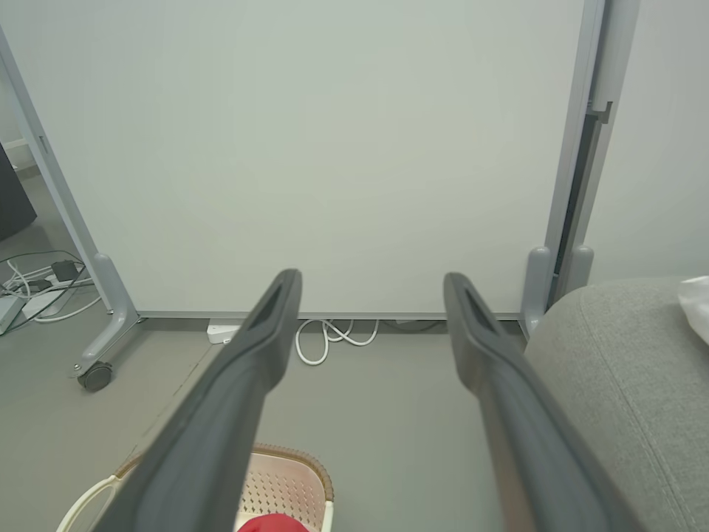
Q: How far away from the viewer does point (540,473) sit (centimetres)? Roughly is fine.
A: Roughly 5 centimetres.
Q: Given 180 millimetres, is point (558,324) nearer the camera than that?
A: no
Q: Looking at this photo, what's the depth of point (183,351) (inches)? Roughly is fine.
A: It's about 35 inches away.
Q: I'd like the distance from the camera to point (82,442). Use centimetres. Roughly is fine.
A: The depth is 69 centimetres.
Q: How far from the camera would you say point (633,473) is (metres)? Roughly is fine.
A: Roughly 0.24 metres from the viewpoint.
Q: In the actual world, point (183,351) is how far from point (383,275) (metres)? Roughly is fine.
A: Straight line: 0.52 metres.
